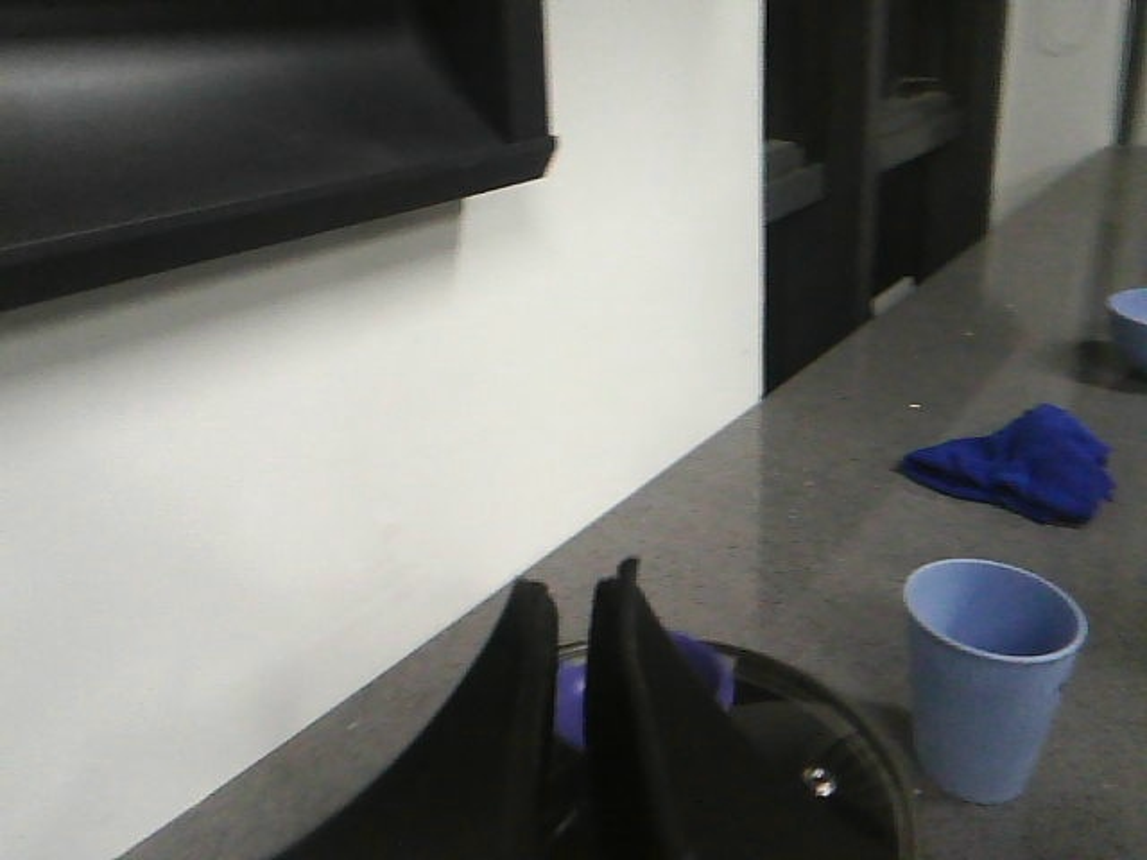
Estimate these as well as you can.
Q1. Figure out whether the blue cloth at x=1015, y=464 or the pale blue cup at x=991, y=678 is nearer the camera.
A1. The pale blue cup

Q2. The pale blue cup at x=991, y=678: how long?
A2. 12.3 cm

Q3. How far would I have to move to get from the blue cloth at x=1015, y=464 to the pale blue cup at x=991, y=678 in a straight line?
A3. 36.4 cm

